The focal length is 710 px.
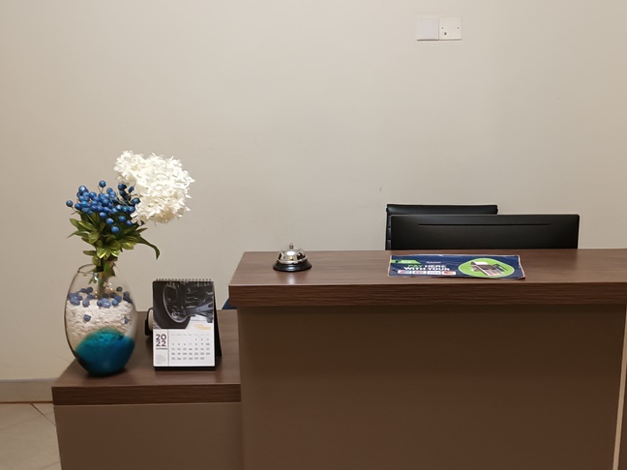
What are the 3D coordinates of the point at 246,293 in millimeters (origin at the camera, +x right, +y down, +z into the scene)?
(-151, 132, 1607)

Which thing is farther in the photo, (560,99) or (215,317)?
(560,99)

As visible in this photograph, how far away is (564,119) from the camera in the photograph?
9.93 ft

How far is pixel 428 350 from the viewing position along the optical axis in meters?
1.68

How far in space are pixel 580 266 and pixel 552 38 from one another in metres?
1.58

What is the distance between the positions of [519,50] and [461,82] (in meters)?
0.28

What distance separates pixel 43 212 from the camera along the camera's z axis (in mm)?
3176

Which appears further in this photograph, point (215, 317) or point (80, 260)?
point (80, 260)

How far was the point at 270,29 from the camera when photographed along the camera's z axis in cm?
297

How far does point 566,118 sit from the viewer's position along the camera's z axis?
303 centimetres

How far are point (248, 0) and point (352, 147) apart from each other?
747 millimetres

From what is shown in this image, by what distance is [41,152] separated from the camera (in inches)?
123

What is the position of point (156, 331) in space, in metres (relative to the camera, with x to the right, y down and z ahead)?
(-0.40, 0.24, 1.81)

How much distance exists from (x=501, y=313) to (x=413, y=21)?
1.69 meters

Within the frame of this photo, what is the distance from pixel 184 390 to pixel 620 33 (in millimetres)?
2349

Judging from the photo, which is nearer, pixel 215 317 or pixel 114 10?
pixel 215 317

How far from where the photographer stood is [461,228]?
195cm

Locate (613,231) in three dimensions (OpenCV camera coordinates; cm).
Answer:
(135, -2, 314)

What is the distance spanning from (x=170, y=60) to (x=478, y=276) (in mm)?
1874

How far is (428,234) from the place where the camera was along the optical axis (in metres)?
1.97

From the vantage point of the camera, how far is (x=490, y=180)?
3106 millimetres
